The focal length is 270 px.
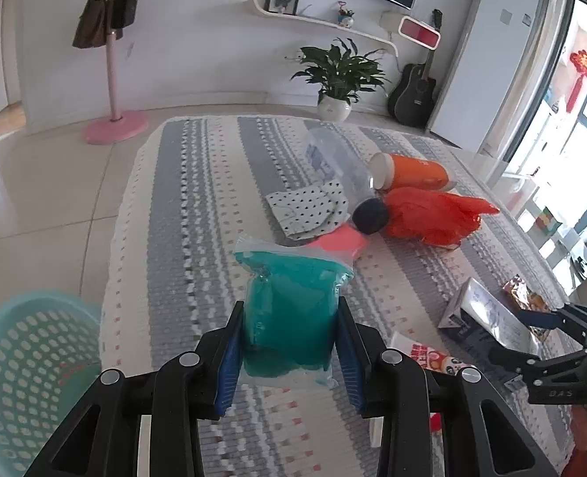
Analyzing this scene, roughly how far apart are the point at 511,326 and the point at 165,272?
330 millimetres

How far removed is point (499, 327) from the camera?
0.192 meters

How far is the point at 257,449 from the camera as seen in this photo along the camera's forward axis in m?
0.134

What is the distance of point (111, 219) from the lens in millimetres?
722

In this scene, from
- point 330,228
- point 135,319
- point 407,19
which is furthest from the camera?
point 407,19

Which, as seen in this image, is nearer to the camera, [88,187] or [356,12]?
[88,187]

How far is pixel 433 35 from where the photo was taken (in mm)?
1279

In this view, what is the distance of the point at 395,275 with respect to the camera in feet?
0.857

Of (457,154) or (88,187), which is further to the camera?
(88,187)

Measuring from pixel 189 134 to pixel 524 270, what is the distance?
571mm

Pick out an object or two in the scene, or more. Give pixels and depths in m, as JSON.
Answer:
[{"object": "teal packet", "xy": [290, 311], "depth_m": 0.099}]

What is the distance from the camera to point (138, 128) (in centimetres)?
108.3

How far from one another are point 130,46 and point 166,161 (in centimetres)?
134.5

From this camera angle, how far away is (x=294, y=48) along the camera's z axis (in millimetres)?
1329

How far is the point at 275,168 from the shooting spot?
0.345 m

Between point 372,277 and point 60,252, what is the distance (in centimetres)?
84.9

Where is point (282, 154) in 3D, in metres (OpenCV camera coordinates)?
(-0.016, -0.119, 0.374)

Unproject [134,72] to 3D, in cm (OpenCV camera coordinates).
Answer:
(-87.2, -91.8, 110.0)
